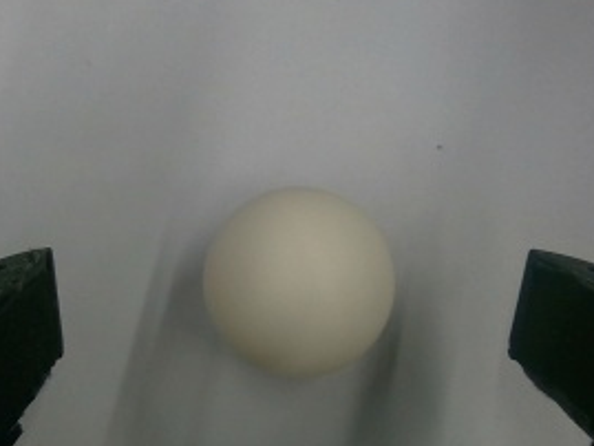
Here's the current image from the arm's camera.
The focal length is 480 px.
### Tell me the distance from the camera to the cream-white ball located at <301, 279>.
3.5 in.

### What's the z-distance of the point at <135, 124> from the camera?
5.3 in.

### How far away does the point at <1, 49> sit from the point where this was shot?
5.5 in.

### Judging from the image, how far is the cream-white ball located at <301, 279> from the point at <431, 418>?
2.3 in.

